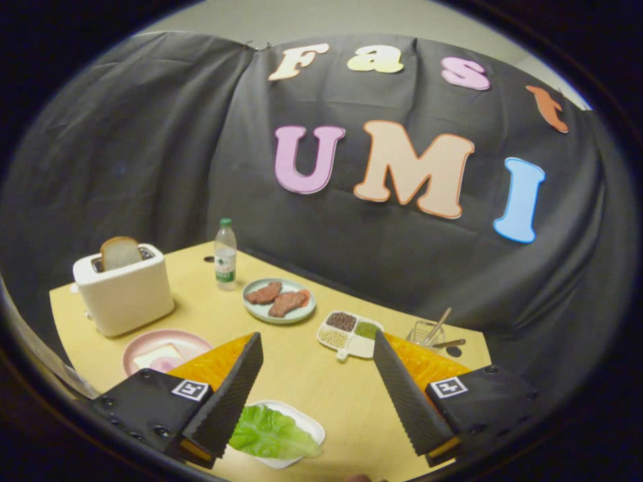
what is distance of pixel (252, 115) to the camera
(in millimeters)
834 mm.

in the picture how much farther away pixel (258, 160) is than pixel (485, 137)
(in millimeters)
368 mm.

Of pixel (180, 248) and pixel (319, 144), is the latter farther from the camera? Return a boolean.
False

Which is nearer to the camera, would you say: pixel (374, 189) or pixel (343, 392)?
Pixel (343, 392).

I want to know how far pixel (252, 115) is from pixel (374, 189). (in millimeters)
706 mm.

